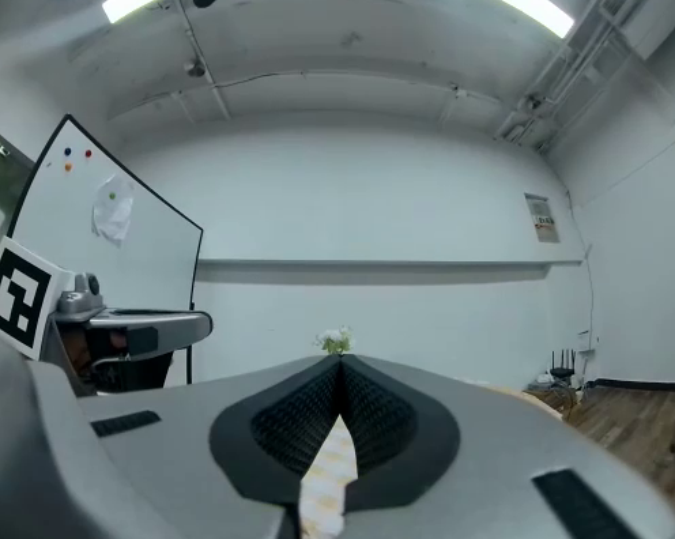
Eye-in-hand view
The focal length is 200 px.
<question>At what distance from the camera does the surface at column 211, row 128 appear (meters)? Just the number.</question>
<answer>1.67</answer>
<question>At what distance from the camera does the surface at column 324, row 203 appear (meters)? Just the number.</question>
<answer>1.49</answer>
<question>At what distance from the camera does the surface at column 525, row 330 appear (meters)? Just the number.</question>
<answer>1.44</answer>
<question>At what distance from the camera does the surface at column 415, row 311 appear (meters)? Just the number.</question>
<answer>1.48</answer>
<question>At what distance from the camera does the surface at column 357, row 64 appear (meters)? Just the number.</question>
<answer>1.30</answer>
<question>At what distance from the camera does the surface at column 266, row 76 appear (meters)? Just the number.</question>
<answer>1.27</answer>
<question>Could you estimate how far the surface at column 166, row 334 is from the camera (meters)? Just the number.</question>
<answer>0.13</answer>
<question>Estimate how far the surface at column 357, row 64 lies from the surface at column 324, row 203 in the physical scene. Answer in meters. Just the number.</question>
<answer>1.32</answer>
